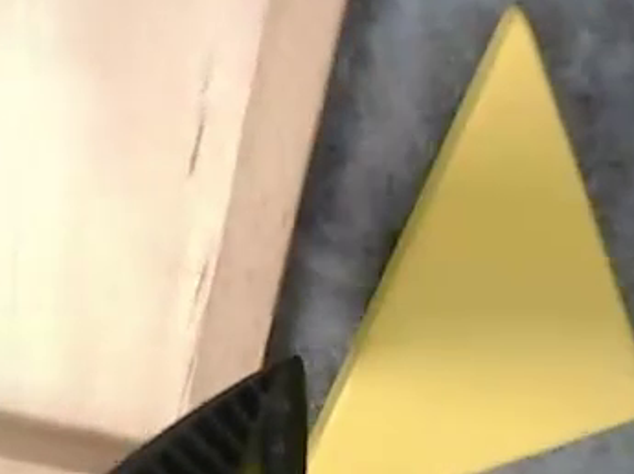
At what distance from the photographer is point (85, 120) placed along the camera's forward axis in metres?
0.129

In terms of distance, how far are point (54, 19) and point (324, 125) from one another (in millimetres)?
42

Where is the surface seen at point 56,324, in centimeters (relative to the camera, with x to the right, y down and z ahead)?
(-4.4, 1.5, 14.2)

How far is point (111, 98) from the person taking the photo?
12.8 centimetres

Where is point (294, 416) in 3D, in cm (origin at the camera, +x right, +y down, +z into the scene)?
(-0.3, 2.5, 11.5)

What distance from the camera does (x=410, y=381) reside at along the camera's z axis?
134 millimetres

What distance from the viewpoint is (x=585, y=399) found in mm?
134

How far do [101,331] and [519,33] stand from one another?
8.3cm

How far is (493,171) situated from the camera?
121 mm

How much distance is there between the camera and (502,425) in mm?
136

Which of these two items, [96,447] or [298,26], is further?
[96,447]

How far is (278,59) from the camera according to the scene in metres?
0.117

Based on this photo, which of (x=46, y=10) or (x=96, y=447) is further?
(x=96, y=447)

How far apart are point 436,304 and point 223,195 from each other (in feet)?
0.123

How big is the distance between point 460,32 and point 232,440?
66 mm

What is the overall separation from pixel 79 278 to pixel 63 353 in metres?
0.015

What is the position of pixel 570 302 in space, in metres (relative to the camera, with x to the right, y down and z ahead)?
(0.040, 0.010, 0.127)

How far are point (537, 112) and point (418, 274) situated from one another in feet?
0.099

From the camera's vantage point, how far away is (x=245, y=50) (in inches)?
4.86

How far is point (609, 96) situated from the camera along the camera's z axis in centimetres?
12.2
